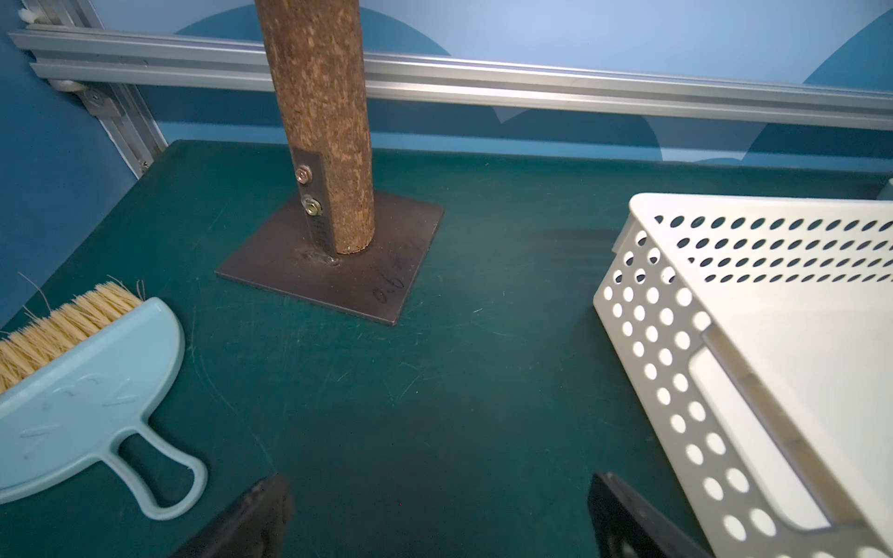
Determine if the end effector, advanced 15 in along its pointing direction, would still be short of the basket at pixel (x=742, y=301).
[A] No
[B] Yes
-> A
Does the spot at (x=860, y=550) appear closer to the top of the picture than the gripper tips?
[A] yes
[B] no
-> B
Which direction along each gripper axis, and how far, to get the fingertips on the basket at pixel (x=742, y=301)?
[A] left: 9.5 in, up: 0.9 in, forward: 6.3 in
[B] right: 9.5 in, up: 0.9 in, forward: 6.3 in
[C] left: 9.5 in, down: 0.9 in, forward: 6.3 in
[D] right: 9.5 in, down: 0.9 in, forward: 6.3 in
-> D
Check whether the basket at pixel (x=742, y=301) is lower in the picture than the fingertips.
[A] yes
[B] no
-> B
